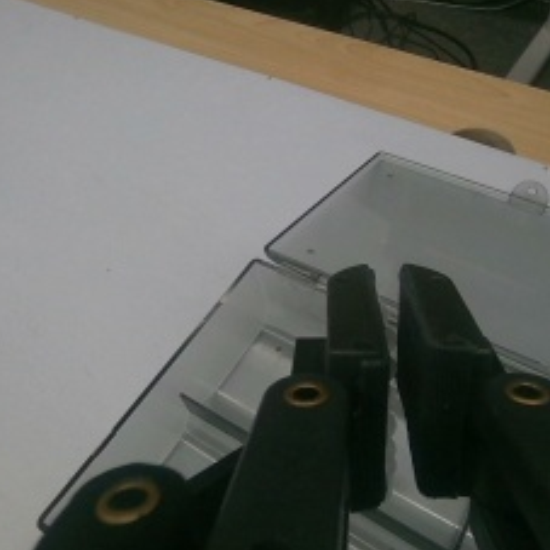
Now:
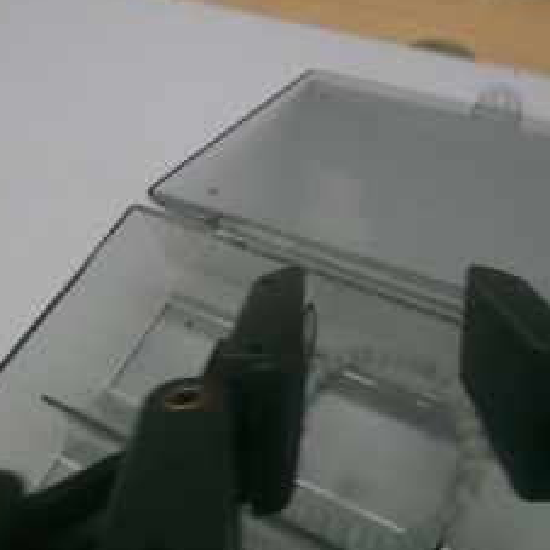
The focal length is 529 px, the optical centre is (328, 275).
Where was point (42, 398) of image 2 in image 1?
[179, 395]
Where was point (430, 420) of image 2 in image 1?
hidden
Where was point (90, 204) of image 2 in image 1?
[199, 246]
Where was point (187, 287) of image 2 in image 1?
[279, 320]
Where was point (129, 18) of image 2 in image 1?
[229, 89]
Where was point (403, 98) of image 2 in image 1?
[452, 181]
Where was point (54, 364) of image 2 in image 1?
[191, 370]
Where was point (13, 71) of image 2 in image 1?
[135, 127]
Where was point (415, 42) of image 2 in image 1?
[462, 130]
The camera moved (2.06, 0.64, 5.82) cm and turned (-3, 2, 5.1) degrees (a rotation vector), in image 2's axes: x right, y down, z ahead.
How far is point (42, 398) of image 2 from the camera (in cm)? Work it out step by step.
In image 1: (179, 395)
Lens distortion: small
With the camera's turn undone = (179, 395) rotated by (3, -2, -5.1) degrees = (171, 381)
Disparity in x = 171 - 42 = 129 px
Pixels from centre = 171 - 328 = -157 px
Depth = (focal length × move right - pixels from centre × move ahead) / disparity = (529 × 2.06 - (-157) × 5.82) / 129 = (1089.74 - (-913.74)) / 129 = 2003.48 / 129 = 15.5 cm
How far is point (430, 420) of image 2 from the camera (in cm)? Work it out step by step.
In image 1: hidden, so can't triangulate
Estimated depth ≈ 16.4 cm
